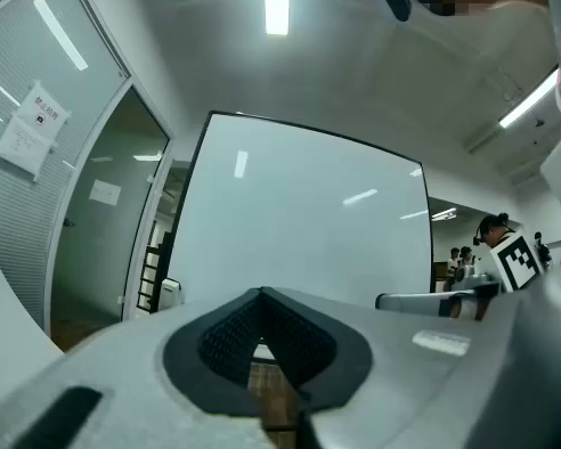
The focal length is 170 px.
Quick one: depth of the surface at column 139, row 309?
163.0 cm
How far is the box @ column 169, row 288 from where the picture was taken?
43.9 cm
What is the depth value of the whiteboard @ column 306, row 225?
63.3 cm
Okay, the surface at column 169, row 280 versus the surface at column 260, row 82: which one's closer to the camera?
the surface at column 169, row 280
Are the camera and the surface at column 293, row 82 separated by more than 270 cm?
no
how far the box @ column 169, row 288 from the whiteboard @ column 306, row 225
50.3 cm
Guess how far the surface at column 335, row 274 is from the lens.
62.6 cm
